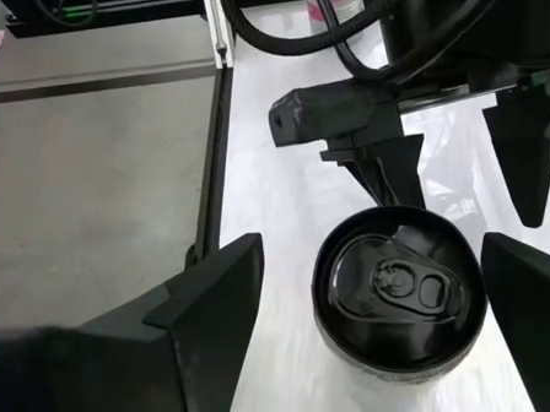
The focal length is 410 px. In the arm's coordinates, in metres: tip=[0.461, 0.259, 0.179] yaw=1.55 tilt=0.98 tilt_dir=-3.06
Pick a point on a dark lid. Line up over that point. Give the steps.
Dark lid: pixel (399, 291)
Going straight down, the gripper lands at: (378, 290)
Gap right in the picture: about 0.007 m
Gap up in the picture: about 0.000 m
Picture right, in the arm's axes = (cos(yaw), sin(yaw)) = (cos(1.55), sin(1.55)) = (0.021, 1.000)
Picture up, in the arm's axes = (-sin(yaw), cos(yaw)) = (-1.000, 0.021)
Move = gap right * picture right + gap up * picture up = 0.007 * (0.021, 1.000) + 0.000 * (-1.000, 0.021) = (0.000, 0.007) m
Target = tip + move = (0.461, 0.259) + (0.000, 0.007) = (0.461, 0.266) m
Length of the move = sqrt(0.000^2 + 0.007^2) = 0.007 m
Lined up before the move (within 0.02 m)? 0.007 < 0.02, so yes
